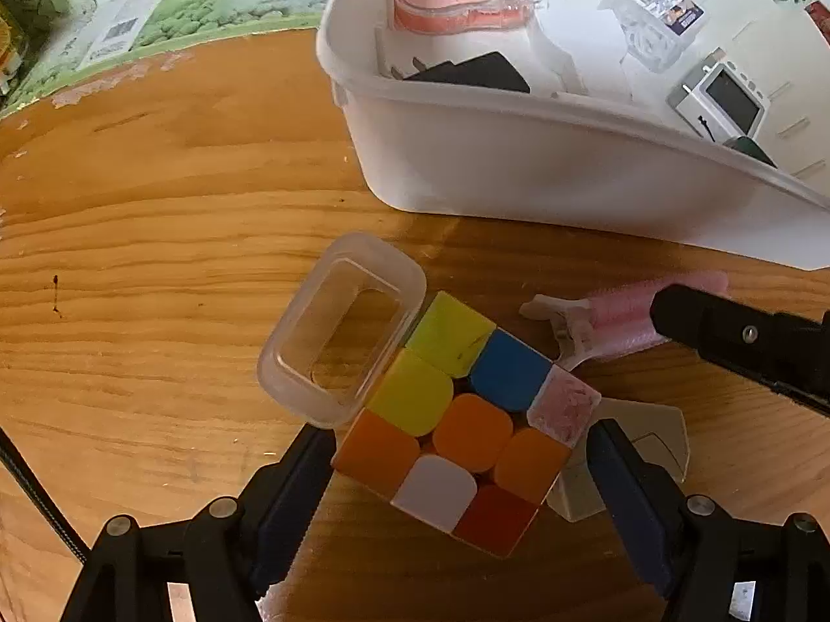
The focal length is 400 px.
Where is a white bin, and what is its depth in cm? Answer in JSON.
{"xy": [548, 153], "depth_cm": 10.3}
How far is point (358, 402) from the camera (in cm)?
9.4
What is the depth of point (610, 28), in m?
0.170
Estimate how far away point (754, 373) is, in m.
0.091
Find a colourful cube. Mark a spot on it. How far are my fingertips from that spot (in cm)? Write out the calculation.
Where the fingertips would meet: pixel (456, 424), depth ≈ 13.1 cm
Colourful cube: pixel (447, 459), depth ≈ 9.7 cm
Forward = object depth - fingertip depth = 9.7 - 13.1 = -3.4 cm
Right of the fingertips ≈ -0.2 cm
Down from the fingertips ≈ 0.0 cm
Total distance = √(forward² + right² + down²) = √((-3.4)² + (-0.2)² + 0.0²) = 3.4 cm
